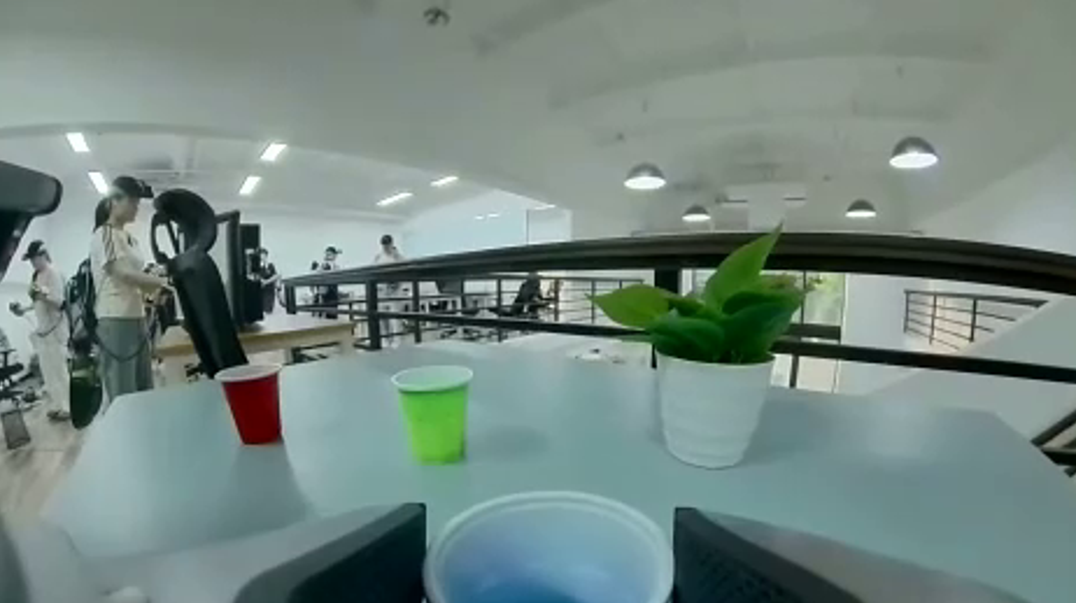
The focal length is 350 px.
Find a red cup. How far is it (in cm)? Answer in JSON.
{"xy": [252, 403], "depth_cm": 30.7}
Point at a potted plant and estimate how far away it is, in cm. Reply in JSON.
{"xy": [711, 369], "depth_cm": 27.4}
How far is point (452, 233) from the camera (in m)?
5.50
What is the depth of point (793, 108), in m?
3.55
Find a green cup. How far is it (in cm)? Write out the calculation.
Position in the image: (434, 413)
Opposite edges: (401, 415), (466, 415)
Size in the image = 466 − 401 = 65 px
Physical size ≈ 5.8 cm
Distance = focal length × physical size ÷ size in the image = 350 × 5.8 ÷ 65 = 31.2 cm
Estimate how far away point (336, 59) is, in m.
2.30
